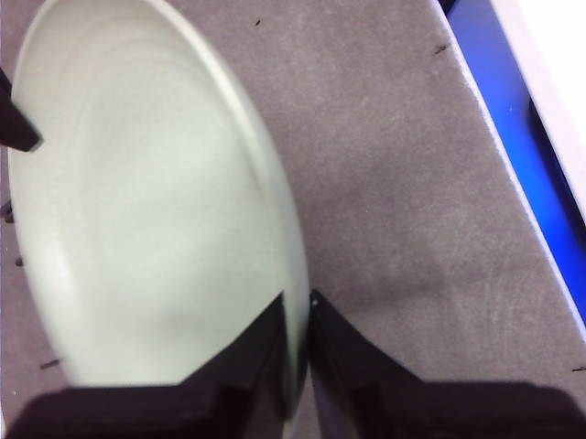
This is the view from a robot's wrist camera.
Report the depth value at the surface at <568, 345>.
25.6 centimetres

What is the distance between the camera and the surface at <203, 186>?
15.5 centimetres

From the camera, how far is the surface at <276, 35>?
35.0 centimetres

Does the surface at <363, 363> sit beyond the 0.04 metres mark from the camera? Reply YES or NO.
YES

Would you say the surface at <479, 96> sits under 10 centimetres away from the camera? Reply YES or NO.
NO

